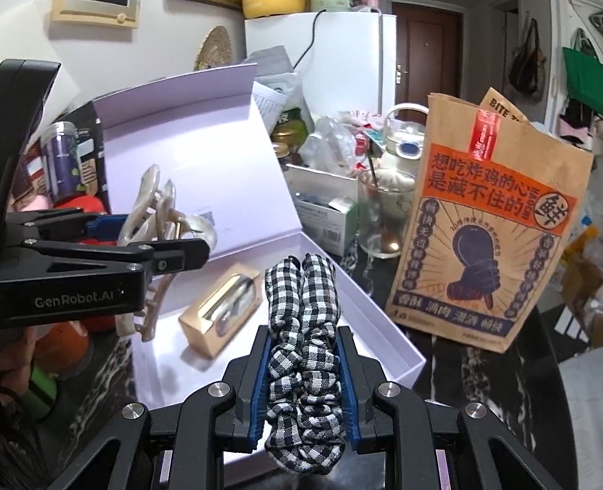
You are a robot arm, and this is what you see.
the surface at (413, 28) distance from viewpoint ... 103.7 in
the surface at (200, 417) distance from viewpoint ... 2.5 in
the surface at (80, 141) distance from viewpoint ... 12.5 in
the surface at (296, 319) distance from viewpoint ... 4.4 in
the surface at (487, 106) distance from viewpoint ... 7.7 in
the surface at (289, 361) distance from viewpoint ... 3.7 in
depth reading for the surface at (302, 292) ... 4.8 in
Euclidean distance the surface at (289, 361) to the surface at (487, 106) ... 10.0 in
